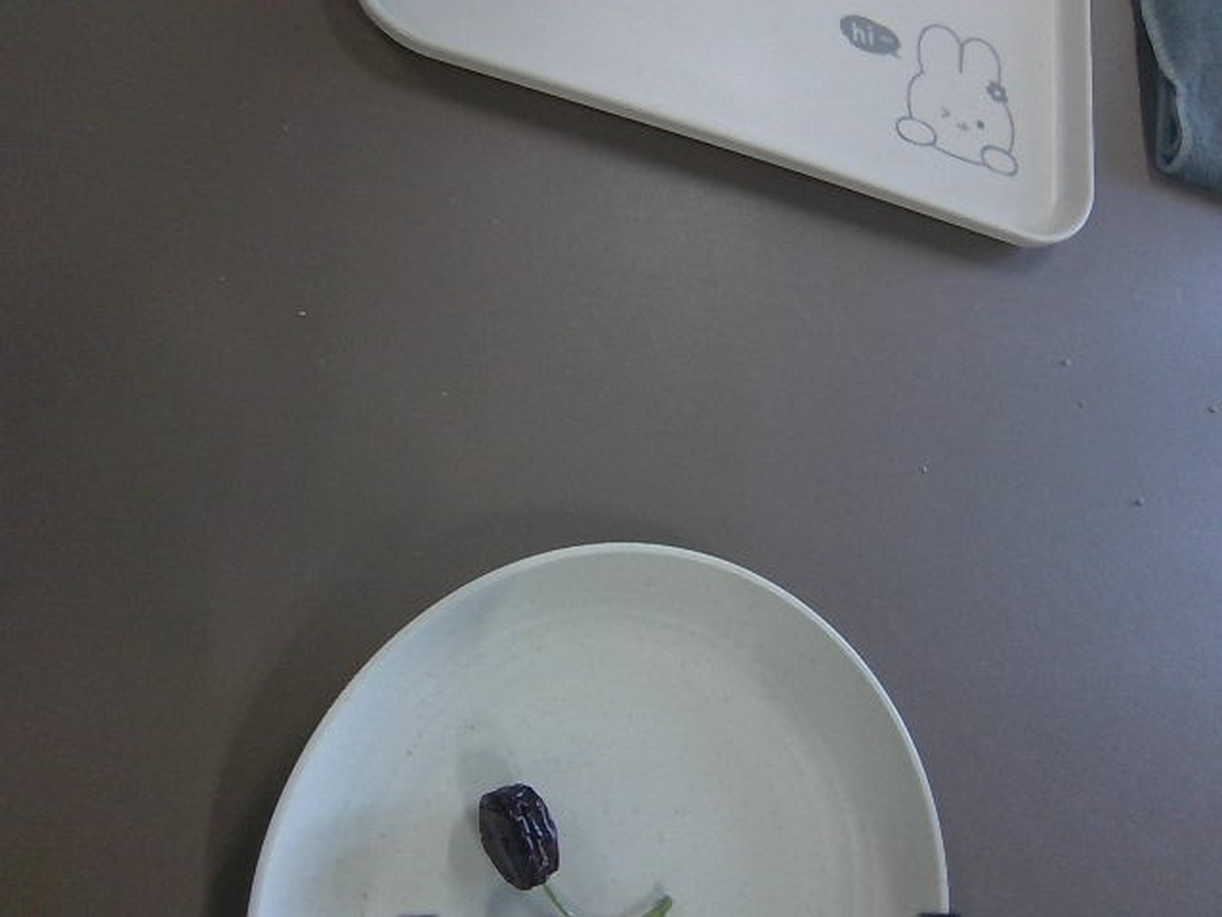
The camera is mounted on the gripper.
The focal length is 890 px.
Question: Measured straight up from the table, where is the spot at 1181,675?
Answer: 0.0 cm

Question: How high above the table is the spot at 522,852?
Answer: 2.0 cm

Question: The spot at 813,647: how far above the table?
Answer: 2.0 cm

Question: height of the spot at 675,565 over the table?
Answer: 2.2 cm

